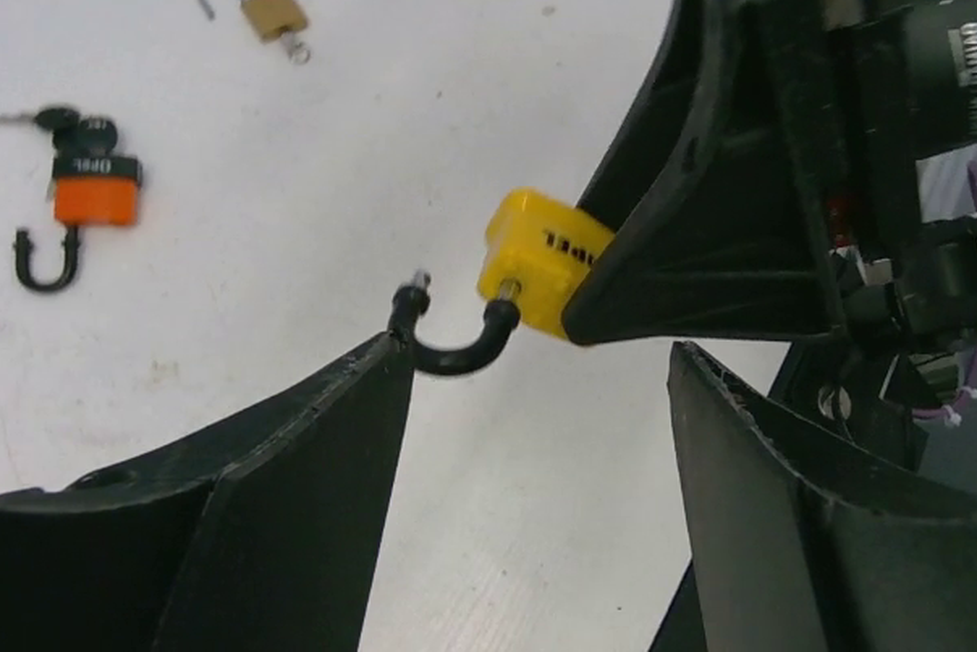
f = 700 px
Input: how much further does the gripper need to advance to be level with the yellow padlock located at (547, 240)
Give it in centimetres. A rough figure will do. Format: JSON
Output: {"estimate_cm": 6}
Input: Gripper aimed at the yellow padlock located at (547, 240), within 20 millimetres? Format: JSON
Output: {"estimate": false}
